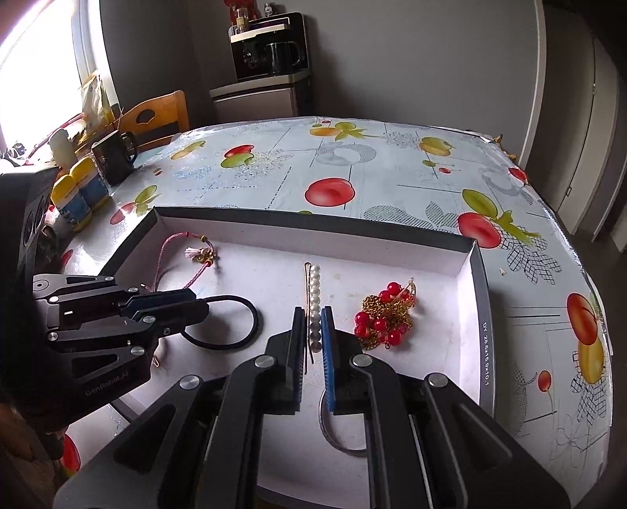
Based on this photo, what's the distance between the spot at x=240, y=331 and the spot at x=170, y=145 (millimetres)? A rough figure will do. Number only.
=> 575
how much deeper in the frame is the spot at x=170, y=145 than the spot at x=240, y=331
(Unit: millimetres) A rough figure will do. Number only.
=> 343
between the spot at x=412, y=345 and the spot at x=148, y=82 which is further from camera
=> spot at x=148, y=82
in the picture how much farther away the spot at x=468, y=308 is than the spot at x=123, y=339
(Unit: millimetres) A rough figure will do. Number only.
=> 42
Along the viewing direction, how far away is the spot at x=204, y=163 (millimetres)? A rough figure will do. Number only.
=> 363
